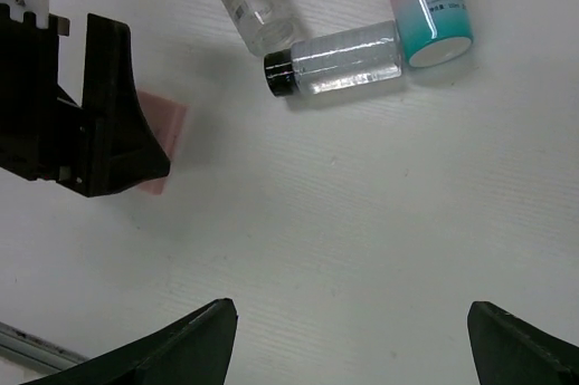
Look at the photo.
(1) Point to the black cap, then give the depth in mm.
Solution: (281,74), 290mm
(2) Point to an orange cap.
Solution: not in the image
